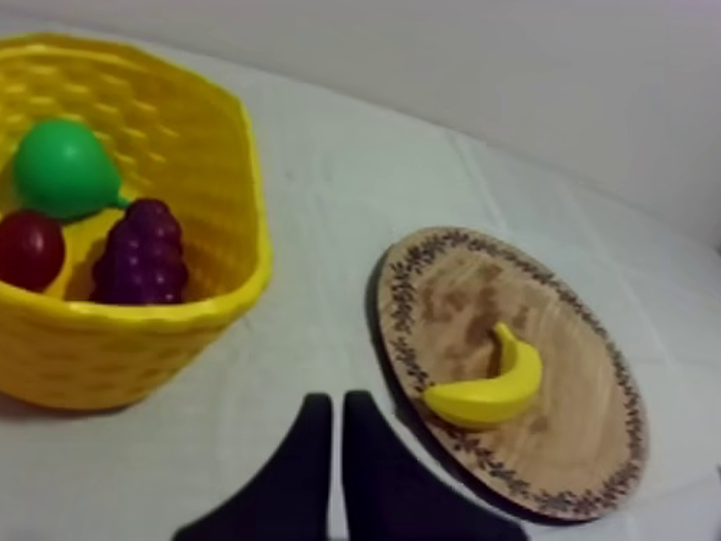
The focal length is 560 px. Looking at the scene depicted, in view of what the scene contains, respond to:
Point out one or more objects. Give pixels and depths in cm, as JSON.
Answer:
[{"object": "small red fruit", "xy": [26, 248], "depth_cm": 26.9}, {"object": "green pear", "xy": [61, 166], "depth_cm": 30.9}]

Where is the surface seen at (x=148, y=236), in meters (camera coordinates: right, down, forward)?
(-0.118, -0.019, 0.295)

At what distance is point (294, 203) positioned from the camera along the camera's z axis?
48.1 centimetres

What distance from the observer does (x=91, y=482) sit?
24.6 cm

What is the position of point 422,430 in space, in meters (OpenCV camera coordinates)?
(0.042, 0.107, 0.362)

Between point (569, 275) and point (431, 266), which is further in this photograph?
point (569, 275)

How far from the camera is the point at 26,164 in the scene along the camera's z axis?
0.995 feet

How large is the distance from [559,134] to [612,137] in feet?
0.338

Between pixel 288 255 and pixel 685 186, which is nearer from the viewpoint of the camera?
pixel 288 255

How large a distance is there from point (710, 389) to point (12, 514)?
717 millimetres

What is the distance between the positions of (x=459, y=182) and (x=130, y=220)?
1.378ft

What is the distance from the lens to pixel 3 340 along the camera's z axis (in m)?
0.197

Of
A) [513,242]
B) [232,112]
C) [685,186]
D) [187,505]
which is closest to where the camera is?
[187,505]

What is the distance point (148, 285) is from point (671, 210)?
958 millimetres

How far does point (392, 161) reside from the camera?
600 mm

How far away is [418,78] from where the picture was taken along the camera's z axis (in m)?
0.664

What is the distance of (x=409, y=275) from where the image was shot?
452mm

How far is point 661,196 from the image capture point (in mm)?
891
